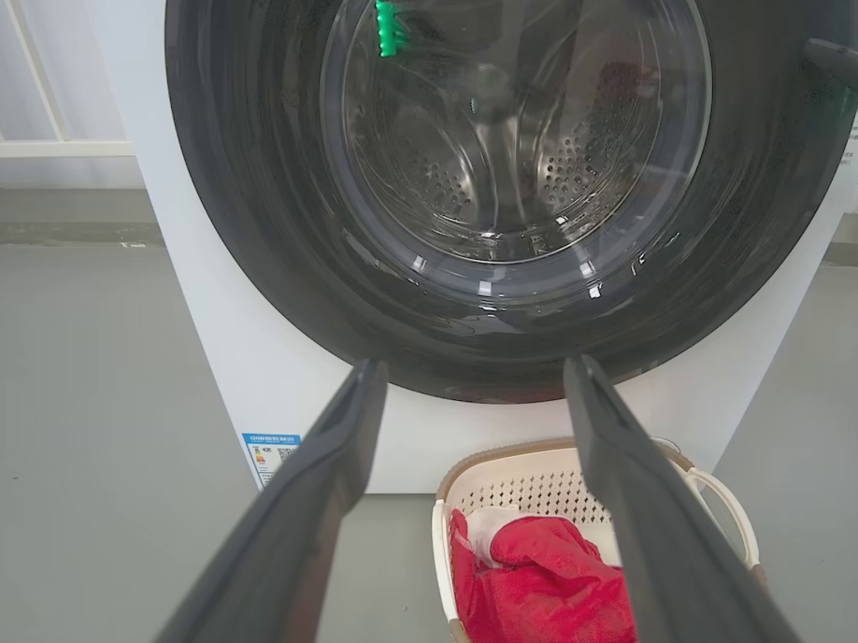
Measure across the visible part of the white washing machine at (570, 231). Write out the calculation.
True span: about 57.4 cm
Opposite edges: (163, 231), (833, 231)
Span in the image = 833 - 163 = 670 px
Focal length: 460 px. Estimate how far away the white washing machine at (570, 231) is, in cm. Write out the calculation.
Distance from the camera = focal length * true span / span in the image = 460 * 57.4 / 670 = 39.4 cm
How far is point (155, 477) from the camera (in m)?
0.591
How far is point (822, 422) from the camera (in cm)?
81.7
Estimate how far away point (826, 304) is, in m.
1.196
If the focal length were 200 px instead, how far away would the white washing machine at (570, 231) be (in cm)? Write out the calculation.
Distance from the camera = focal length * true span / span in the image = 200 * 57.4 / 670 = 17.1 cm
